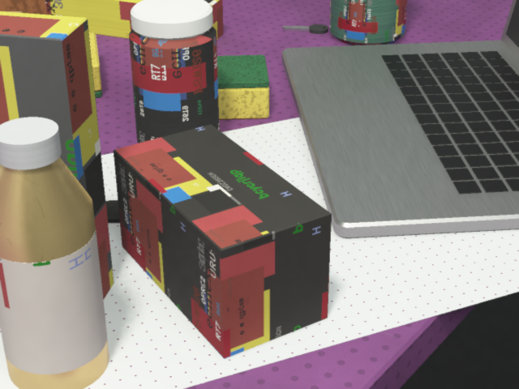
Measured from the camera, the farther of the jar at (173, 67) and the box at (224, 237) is the jar.
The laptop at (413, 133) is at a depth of 0.73 metres.
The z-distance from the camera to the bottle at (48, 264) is 0.44 metres.
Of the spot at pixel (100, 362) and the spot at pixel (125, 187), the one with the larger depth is the spot at pixel (125, 187).
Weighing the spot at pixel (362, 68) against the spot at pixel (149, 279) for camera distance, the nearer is the spot at pixel (149, 279).
